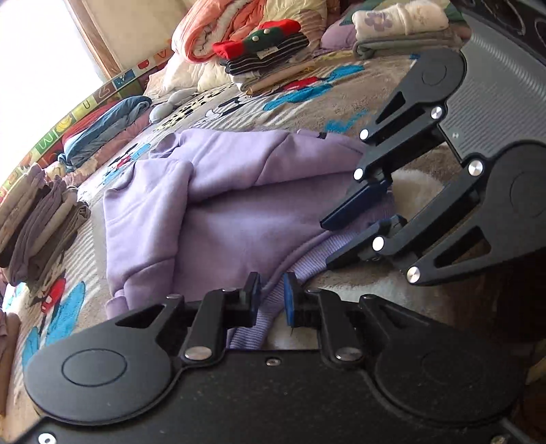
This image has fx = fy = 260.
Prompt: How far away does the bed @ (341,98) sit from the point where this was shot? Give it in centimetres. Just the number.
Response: 31.3

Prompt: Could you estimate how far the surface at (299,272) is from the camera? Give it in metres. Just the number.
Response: 0.150

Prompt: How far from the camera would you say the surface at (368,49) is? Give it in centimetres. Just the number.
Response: 42.6

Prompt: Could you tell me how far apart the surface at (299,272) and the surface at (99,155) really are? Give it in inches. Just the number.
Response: 50.8

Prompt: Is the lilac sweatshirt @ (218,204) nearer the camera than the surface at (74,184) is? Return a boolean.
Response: true

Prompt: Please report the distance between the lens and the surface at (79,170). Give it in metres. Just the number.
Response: 0.974

